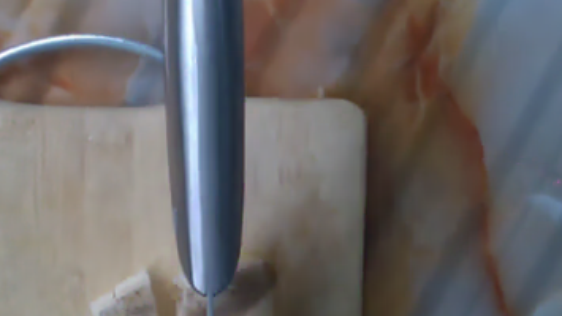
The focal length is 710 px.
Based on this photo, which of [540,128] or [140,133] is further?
[540,128]

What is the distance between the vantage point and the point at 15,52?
0.955 feet

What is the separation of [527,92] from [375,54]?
0.07m

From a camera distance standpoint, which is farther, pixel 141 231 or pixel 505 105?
pixel 505 105

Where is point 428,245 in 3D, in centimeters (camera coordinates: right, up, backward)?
(6.6, -4.0, -32.6)

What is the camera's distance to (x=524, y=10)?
1.064ft

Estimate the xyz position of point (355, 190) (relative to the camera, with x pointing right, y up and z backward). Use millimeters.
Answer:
(31, -14, -301)

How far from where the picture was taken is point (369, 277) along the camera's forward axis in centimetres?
32.3

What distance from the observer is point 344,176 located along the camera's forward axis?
11.83 inches

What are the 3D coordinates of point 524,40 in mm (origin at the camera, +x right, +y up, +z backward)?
(106, 51, -325)

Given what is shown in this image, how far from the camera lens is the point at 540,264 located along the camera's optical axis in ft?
1.09

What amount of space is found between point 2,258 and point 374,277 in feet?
0.53

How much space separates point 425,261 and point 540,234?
2.12 inches

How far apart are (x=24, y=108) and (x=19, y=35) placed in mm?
34

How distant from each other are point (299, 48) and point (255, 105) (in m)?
0.04

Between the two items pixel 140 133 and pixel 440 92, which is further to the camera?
pixel 440 92

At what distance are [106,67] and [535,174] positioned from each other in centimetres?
19.5

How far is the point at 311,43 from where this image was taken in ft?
1.02

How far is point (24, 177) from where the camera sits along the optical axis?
0.928ft

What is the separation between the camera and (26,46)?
292 millimetres

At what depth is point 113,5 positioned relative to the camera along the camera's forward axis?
0.30m
